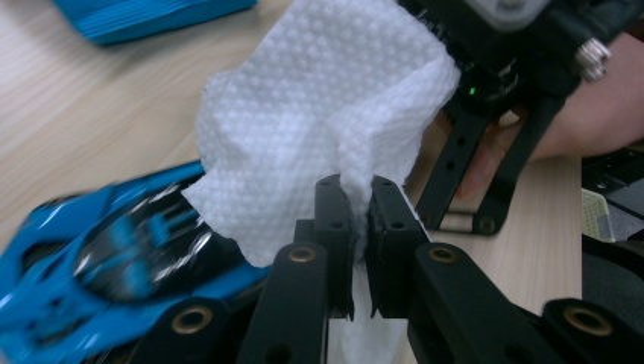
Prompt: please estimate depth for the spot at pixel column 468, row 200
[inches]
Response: Approximately 4.9 in.

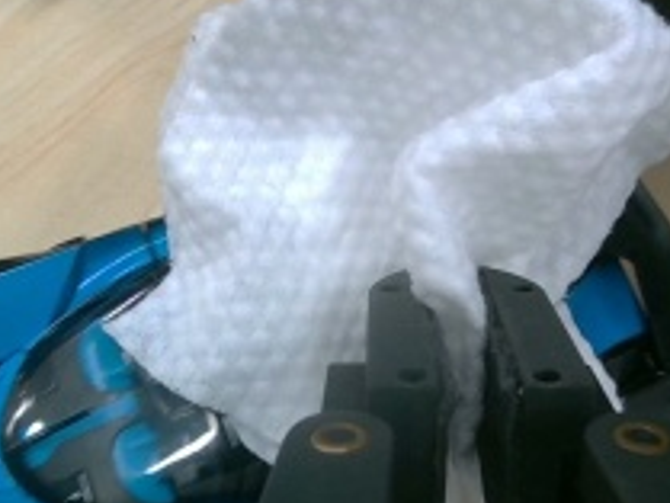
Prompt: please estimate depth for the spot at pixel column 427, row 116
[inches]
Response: Approximately 3.8 in.

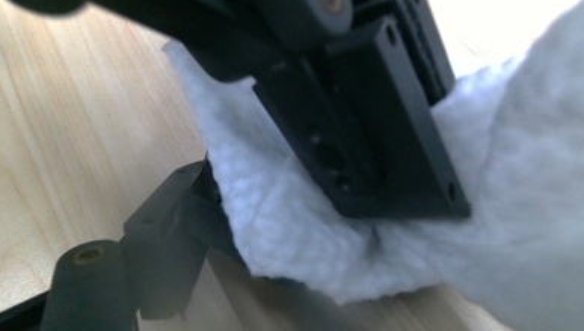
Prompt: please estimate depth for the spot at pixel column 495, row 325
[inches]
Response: Approximately 3.6 in.

